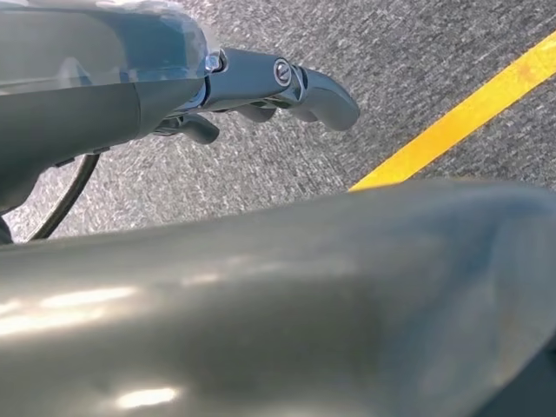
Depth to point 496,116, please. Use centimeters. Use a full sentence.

Along the camera's viewing axis, point 496,116 is 19.6 centimeters out.

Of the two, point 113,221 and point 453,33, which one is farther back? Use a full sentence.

Of point 113,221 and point 453,33, the camera is farther from point 113,221.

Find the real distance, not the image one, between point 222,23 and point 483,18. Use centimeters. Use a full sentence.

Between point 222,23 and point 483,18, the distance is 16.5 centimeters.

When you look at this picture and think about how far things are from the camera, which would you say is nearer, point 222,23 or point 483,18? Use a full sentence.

Comparing how far point 222,23 and point 483,18 are from the camera, the nearer is point 483,18.

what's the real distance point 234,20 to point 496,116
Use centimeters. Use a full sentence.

The direct distance between point 234,20 and point 496,116 works out to 17.8 centimeters.

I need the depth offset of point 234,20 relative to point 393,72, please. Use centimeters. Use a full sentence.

The depth offset of point 234,20 relative to point 393,72 is 4.5 centimeters.

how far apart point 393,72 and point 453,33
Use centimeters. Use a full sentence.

The distance separating point 393,72 and point 453,33 is roughly 3.5 centimeters.

